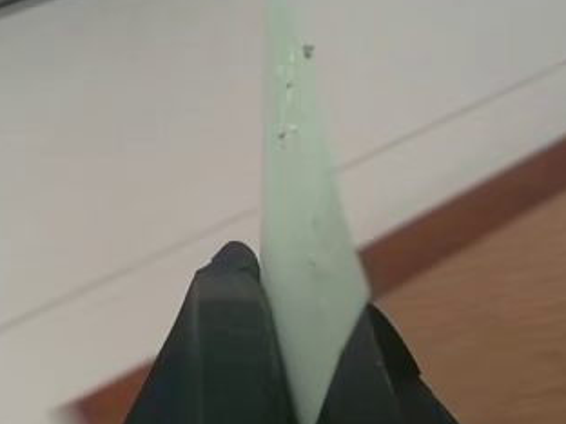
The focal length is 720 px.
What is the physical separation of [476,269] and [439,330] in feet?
0.088

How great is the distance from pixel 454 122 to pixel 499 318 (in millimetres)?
110

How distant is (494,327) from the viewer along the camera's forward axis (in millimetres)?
209

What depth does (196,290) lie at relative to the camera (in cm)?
7.6

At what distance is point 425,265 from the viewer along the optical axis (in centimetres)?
22.6

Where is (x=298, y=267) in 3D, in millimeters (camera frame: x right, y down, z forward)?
(2, 6, 78)

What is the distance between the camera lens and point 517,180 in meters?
0.250

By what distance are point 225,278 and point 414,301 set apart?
14.7 cm

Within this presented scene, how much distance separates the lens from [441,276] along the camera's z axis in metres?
0.223

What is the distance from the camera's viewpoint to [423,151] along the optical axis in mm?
285

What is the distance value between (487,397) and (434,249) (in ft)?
0.174

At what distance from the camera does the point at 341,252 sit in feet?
0.253

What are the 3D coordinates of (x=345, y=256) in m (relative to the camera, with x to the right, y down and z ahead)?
(0.006, 0.005, 0.077)

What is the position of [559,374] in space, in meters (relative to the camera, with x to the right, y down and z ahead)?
(0.073, 0.043, 0.197)

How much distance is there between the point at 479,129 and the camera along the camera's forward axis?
0.966 feet

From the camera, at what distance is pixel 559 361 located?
0.200m
